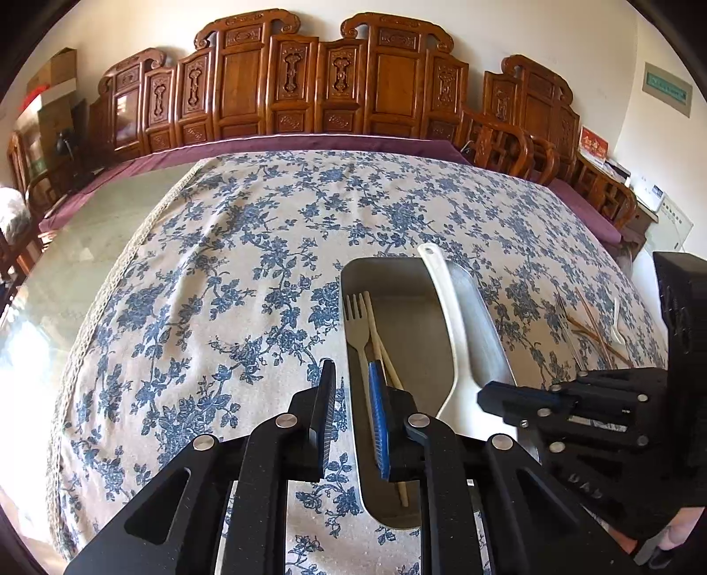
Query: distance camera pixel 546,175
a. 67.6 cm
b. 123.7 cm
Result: a.
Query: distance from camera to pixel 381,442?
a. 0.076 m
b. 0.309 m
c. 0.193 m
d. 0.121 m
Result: a.
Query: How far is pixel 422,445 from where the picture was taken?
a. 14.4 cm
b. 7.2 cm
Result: b.
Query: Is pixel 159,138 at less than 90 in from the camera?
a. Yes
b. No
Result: a.
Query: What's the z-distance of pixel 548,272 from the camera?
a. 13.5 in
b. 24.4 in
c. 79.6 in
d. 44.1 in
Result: a.
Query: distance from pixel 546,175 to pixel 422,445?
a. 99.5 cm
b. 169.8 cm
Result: a.
